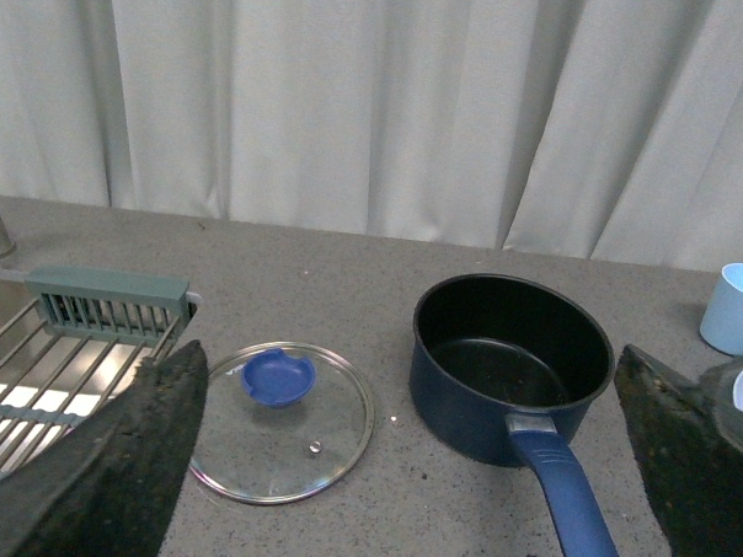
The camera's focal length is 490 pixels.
To face the lid at (x=287, y=424) head-on, the hand should translate 0.08 metres to the left and 0.26 metres down.
The TCP must translate sideways to align with the pot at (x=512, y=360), by 0.15 metres to the right.
Aligning the fingers with the pot, as seen in the wrist camera, takes a vertical move of 0.27 metres down.
The pot sits 0.51 metres from the camera.
